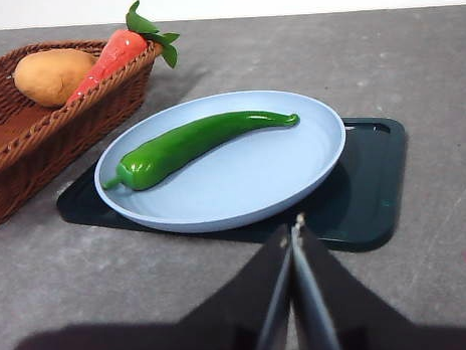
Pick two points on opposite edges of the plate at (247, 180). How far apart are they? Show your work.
True span ≈ 18.9 cm
Edges: (97, 187), (345, 137)
Apparent span = sqrt((345 - 97)^2 + (187 - 137)^2) = 253 px
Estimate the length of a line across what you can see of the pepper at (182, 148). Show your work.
True span ≈ 15.0 cm
Edges: (106, 182), (268, 112)
Apparent span = sqrt((268 - 106)^2 + (182 - 112)^2) = 176 px
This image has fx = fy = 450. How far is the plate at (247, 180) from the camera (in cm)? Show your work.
Depth = focal length * true span / apparent span = 450 * 18.9 / 253 = 33.6 cm
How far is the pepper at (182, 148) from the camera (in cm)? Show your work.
Depth = focal length * true span / apparent span = 450 * 15.0 / 176 = 38.4 cm
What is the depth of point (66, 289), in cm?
29.3
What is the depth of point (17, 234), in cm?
34.5
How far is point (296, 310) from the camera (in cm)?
11.7
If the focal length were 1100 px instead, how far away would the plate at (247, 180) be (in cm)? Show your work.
Depth = focal length * true span / apparent span = 1100 * 18.9 / 253 = 82.2 cm
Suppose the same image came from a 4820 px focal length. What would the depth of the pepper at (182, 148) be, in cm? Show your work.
Depth = focal length * true span / apparent span = 4820 * 15.0 / 176 = 410.8 cm
